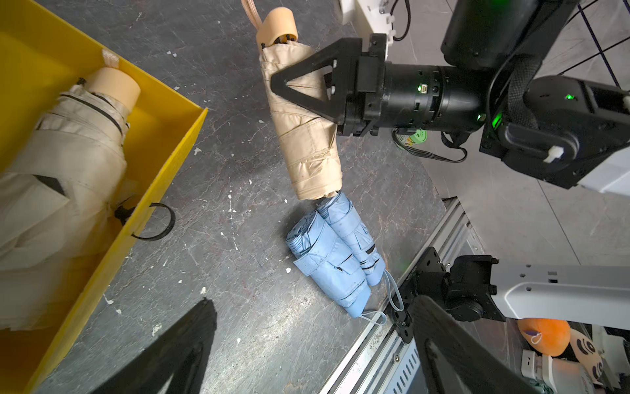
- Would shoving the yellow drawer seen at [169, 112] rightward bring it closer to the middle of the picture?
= yes
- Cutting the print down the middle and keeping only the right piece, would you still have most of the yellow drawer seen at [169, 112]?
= no
